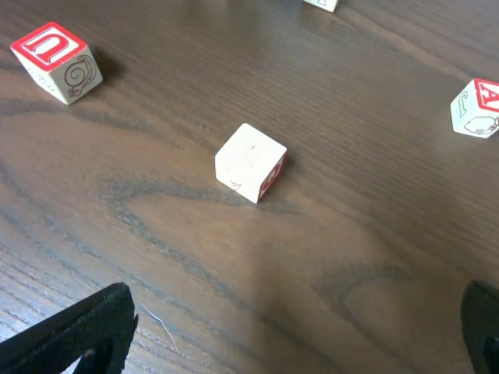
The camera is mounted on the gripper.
Numbering the items starting from the image's left edge, which gets number 1, the white cube located at column 51, row 51 or the pale cube located at column 480, row 107? the white cube
Which direction should the white cube located at column 51, row 51 be nudged, right or left, to bring it sideways toward the pale cube located at column 480, row 107 in the picture? right
